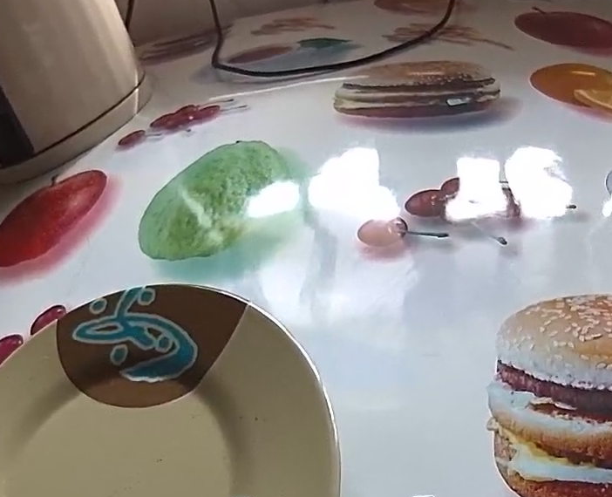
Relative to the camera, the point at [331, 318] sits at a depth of 18 cm.
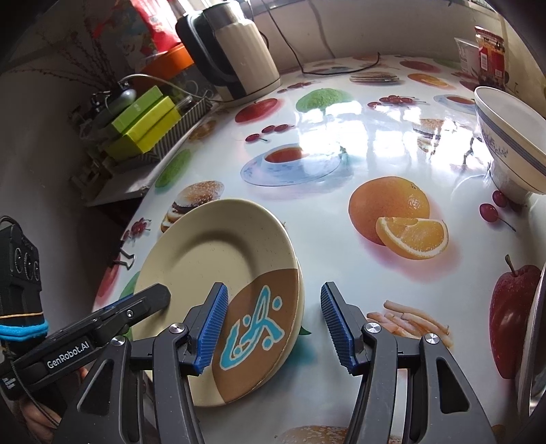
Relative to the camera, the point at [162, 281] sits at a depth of 16 cm.
